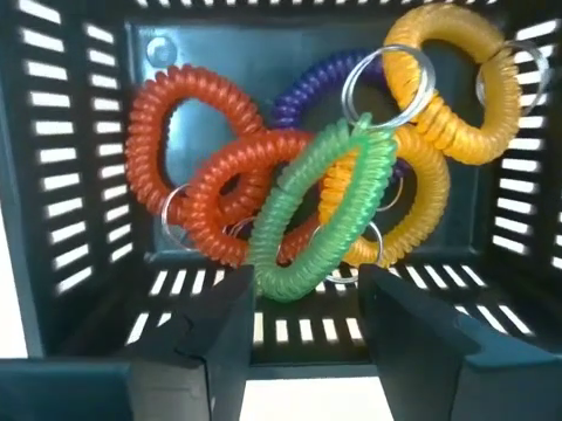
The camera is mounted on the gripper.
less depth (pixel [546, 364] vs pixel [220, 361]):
Pixel [546, 364].
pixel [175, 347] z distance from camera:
6.0 cm.
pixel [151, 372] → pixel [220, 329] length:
3.0 cm.
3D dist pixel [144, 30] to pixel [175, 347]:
12.6 cm.
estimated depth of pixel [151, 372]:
3.7 cm.
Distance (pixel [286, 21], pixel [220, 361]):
12.3 cm.
